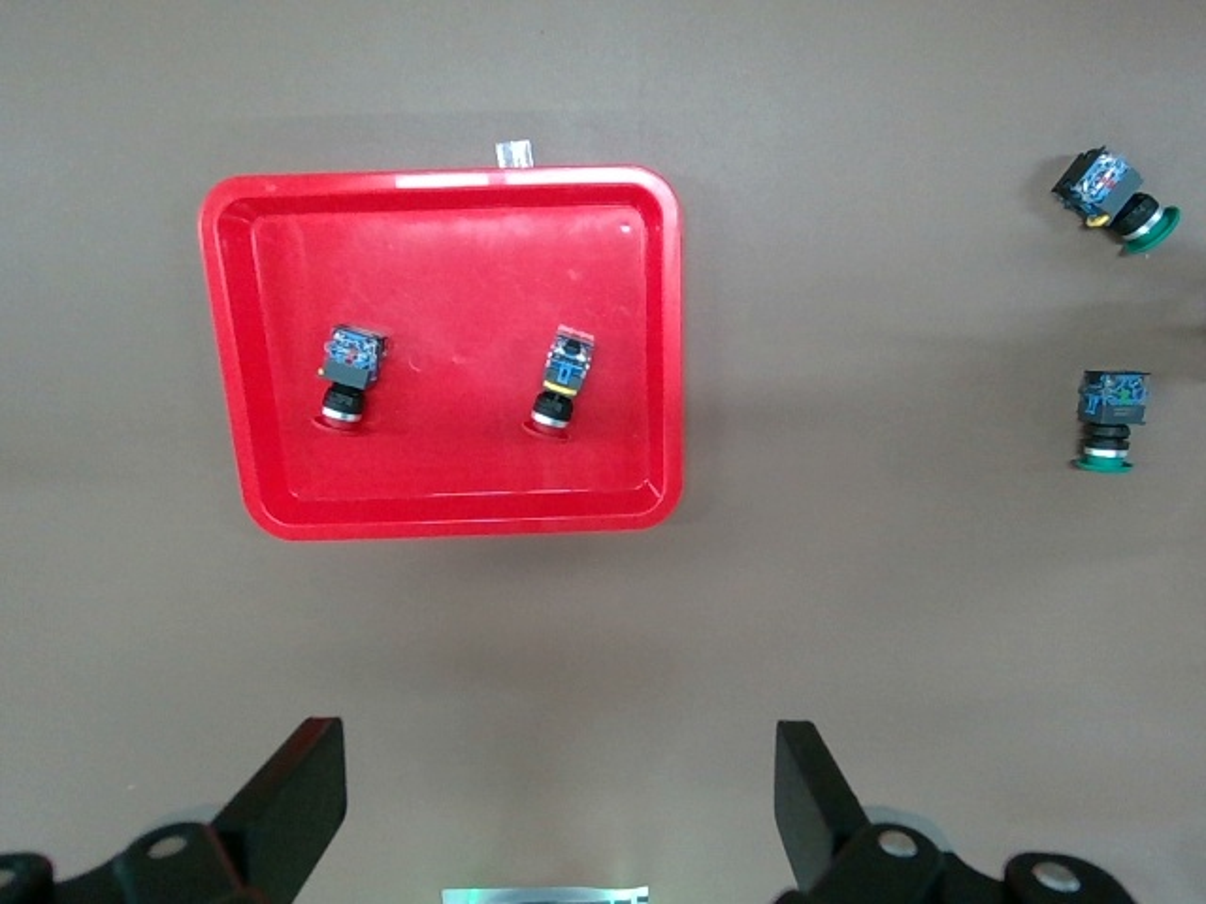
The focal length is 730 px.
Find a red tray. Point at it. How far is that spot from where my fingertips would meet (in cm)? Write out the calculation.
Where the fingertips would meet: at (562, 736), depth ≈ 16.4 cm
Red tray: at (466, 264), depth ≈ 53.3 cm
Ahead = object depth - fingertip depth = 53.3 - 16.4 = 36.9 cm
Right of the fingertips ≈ -9.4 cm
Down from the fingertips ≈ -20.5 cm
Straight-line distance = √(ahead² + right² + down²) = √(36.9² + (-9.4)² + (-20.5)²) = 43.2 cm
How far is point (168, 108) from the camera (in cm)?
50.1
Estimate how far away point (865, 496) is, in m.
0.590
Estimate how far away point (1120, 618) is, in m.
0.626
